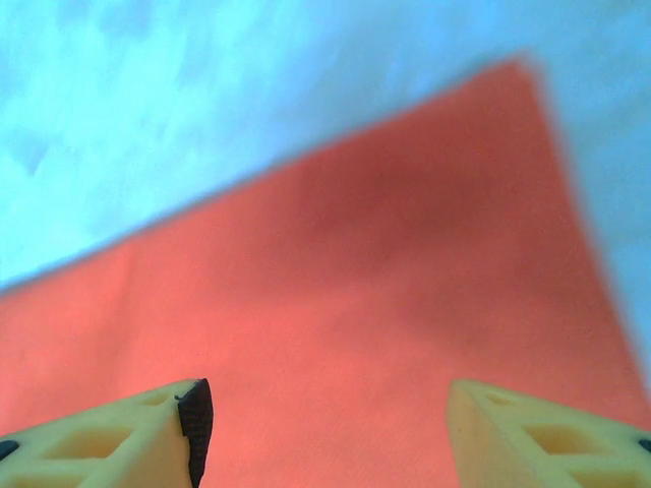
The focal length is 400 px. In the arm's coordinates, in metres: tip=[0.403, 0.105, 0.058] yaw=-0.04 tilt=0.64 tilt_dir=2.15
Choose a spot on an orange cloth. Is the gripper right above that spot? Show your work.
Orange cloth: pixel (346, 295)
Spot straight below the gripper: (383, 357)
Offset right in the image ≈ -0.014 m
Offset up in the image ≈ 0.021 m
Image right, in the arm's axes = (cos(yaw), sin(yaw)) = (cos(-0.04), sin(-0.04)) = (0.999, -0.040)
Image up, in the arm's axes = (-sin(yaw), cos(yaw)) = (0.040, 0.999)
Move = offset right * image right + offset up * image up = -0.014 * (0.999, -0.040) + 0.021 * (0.040, 0.999) = (-0.013, 0.022) m
Goal = tip + move = (0.403, 0.105) + (-0.013, 0.022) = (0.390, 0.127) m
Length of the move = sqrt((-0.013)^2 + 0.022^2) = 0.026 m
Lined up (within 0.02 m)? 0.026 >= 0.02, so no
